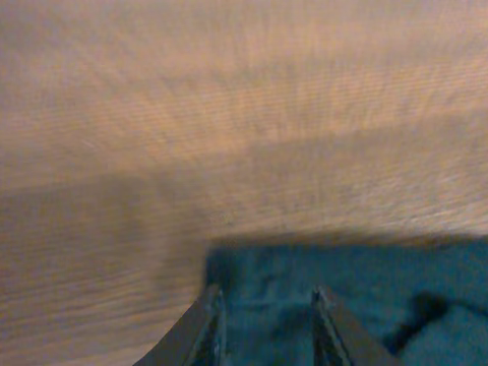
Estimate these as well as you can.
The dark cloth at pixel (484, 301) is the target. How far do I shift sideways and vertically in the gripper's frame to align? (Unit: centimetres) 8.8 centimetres to the right, then 3.0 centimetres down
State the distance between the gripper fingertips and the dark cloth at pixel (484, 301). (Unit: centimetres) About 9.7 centimetres
